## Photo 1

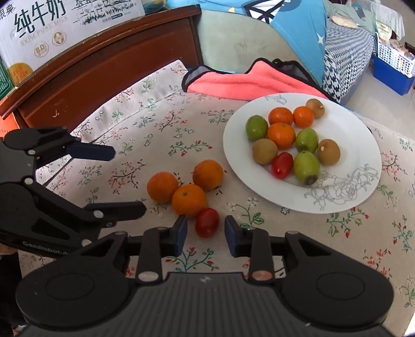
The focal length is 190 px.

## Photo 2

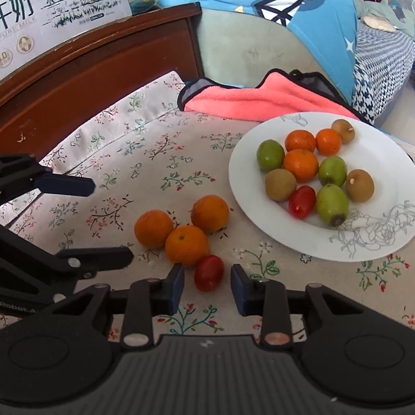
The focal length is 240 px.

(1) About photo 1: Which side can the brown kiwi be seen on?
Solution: right
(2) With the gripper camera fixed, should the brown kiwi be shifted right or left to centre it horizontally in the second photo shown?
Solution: left
